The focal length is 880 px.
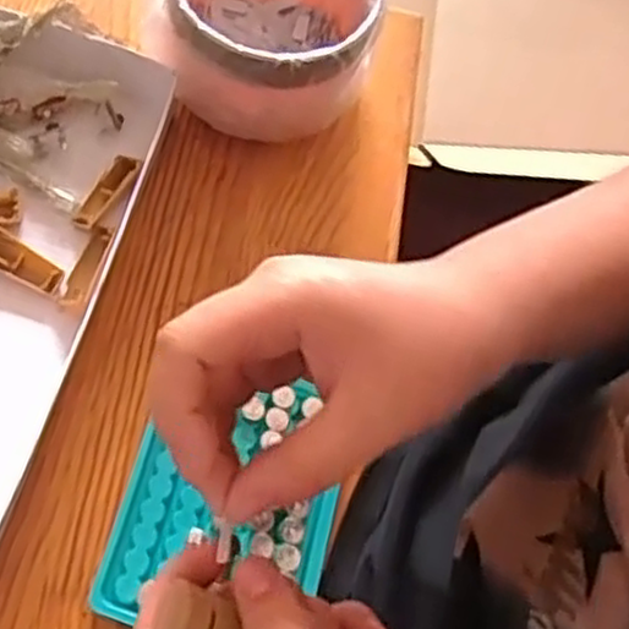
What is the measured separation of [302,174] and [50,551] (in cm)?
24.0

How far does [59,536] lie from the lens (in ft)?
1.35

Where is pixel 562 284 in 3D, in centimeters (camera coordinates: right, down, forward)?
(8.4, -1.2, 32.5)

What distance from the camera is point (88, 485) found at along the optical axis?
1.390 feet

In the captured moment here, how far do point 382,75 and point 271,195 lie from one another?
109mm

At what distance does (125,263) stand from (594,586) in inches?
10.13

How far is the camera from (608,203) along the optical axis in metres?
0.36

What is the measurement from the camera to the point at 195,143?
49.7cm

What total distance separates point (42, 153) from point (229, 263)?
0.12 metres

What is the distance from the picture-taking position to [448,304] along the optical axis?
29.8cm

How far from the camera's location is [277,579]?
0.30m

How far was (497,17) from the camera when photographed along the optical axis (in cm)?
67.2

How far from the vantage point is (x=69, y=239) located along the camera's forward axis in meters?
0.46

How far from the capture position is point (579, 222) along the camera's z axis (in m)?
0.35

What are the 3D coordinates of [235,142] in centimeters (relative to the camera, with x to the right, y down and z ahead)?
(-4.5, -9.9, 49.6)

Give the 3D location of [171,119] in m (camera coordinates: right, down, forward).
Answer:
(-0.083, -0.114, 0.498)

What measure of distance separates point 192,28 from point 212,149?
0.08m
